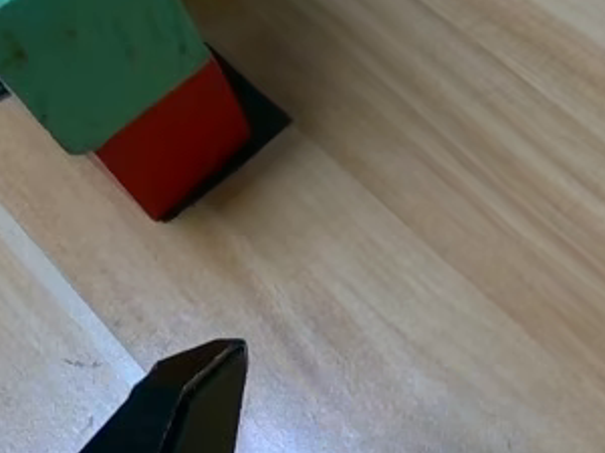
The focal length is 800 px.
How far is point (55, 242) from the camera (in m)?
0.23
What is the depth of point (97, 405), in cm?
21.2
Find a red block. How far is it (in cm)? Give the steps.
Pixel: (194, 129)
Edge pixels: (126, 188), (235, 98)
Apparent size = √((235 - 126)² + (188 - 98)²) = 141 px
True size ≈ 3.8 cm
Depth = focal length · true size / apparent size = 800 · 3.8 / 141 = 21.6 cm
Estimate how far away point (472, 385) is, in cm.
20.3
